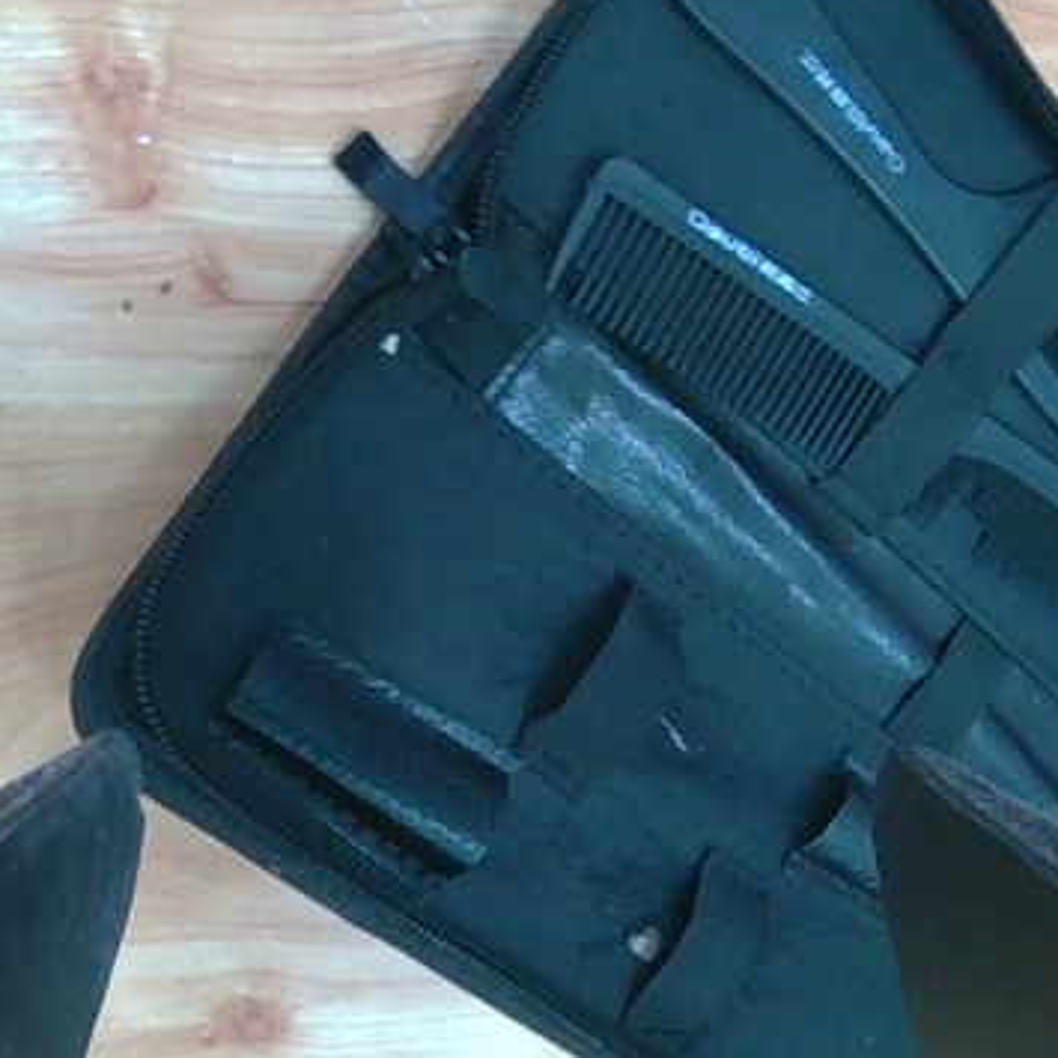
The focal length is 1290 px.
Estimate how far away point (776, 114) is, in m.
0.243
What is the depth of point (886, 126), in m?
0.248
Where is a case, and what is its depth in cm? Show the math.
Location: (779, 457)
Edge pixels: (441, 973), (1040, 79)
Size in the image = sqrt((1040 - 441)^2 + (973 - 79)^2) = 1076 px
Real size ≈ 20.8 cm
Depth = focal length * real size / size in the image = 1290 * 20.8 / 1076 = 24.9 cm
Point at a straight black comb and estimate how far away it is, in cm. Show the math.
Location: (770, 353)
Edge pixels: (675, 384), (765, 258)
Size in the image = sqrt((765 - 675)^2 + (384 - 258)^2) = 155 px
Real size ≈ 3.0 cm
Depth = focal length * real size / size in the image = 1290 * 3.0 / 155 = 25.0 cm
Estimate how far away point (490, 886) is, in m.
0.242
